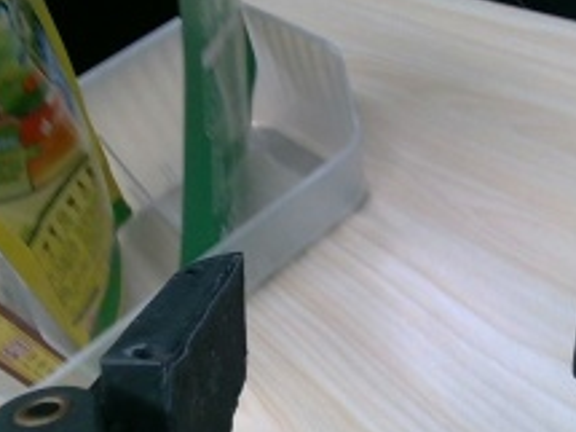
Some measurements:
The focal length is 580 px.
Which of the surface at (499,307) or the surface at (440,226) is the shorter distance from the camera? the surface at (499,307)
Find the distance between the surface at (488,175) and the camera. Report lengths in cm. 33.2 cm
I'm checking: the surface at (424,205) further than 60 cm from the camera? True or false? false
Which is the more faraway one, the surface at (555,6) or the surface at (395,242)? the surface at (555,6)
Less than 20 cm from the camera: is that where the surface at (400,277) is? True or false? false
